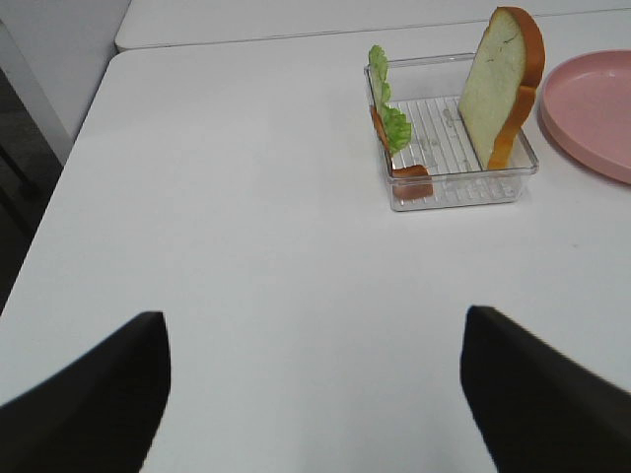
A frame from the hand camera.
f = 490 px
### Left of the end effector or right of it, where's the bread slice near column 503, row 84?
right

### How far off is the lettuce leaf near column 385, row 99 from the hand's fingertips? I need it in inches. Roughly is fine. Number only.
15

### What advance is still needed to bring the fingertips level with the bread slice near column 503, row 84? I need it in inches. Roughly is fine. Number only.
14

